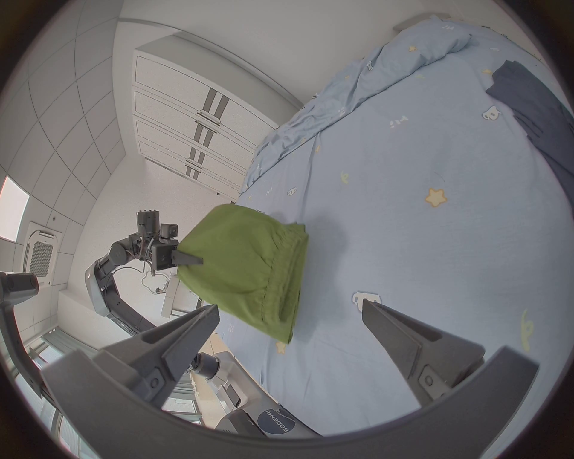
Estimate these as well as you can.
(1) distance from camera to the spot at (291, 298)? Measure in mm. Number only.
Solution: 274
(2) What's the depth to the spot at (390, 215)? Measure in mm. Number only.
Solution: 243
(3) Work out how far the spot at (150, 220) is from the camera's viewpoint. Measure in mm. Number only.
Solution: 292
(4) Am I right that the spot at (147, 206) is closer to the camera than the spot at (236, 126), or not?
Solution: no
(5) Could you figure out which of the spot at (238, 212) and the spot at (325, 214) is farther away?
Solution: spot at (325, 214)
